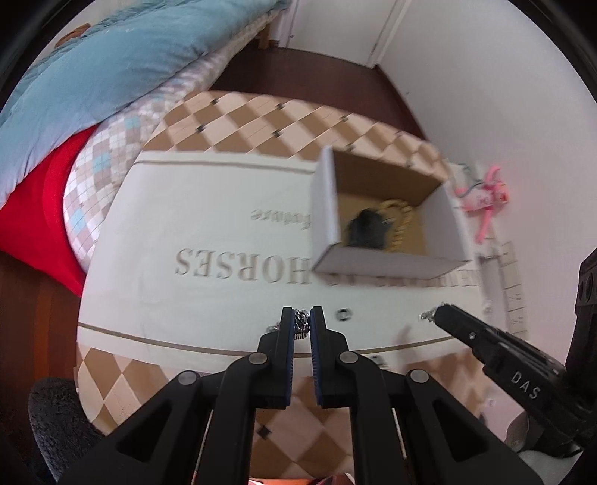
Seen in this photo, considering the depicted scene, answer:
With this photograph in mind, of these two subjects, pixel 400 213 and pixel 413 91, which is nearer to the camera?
pixel 400 213

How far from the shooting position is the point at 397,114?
1310 mm

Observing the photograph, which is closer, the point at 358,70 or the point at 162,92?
the point at 162,92

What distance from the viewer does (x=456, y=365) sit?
0.236 metres

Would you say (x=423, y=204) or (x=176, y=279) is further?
(x=423, y=204)

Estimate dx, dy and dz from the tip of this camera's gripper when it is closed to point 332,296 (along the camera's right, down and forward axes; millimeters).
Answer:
(34, 11, 109)

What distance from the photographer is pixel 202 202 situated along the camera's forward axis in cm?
24.8

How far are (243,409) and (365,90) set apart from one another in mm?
1890

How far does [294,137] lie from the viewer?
320mm

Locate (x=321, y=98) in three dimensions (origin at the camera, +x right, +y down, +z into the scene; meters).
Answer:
(0.128, -0.946, 1.162)

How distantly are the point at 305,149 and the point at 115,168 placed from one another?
0.937 ft

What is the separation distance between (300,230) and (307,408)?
0.194 meters

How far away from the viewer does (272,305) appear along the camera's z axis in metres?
0.222

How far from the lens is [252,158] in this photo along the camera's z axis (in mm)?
287

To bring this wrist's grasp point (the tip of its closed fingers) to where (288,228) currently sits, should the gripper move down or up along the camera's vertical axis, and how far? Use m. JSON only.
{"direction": "up", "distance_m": 0.063}

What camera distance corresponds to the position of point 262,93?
1.070m

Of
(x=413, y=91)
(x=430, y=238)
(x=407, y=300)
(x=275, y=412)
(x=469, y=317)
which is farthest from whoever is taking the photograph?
(x=413, y=91)

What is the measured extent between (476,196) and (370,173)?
2.386 feet

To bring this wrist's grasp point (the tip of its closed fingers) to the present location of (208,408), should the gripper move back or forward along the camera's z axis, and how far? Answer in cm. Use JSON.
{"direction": "back", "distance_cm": 7.3}

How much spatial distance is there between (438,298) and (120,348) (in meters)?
0.390

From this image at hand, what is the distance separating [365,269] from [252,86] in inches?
53.84

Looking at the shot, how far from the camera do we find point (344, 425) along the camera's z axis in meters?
0.187

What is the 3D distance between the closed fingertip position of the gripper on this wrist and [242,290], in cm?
10.8

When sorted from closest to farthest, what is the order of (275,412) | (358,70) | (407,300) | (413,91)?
(275,412) → (407,300) → (413,91) → (358,70)

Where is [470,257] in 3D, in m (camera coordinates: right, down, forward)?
(0.200, 0.004, 0.214)

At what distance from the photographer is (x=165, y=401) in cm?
4.8

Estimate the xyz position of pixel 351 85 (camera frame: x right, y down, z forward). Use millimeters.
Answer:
(380, -1247, 1338)
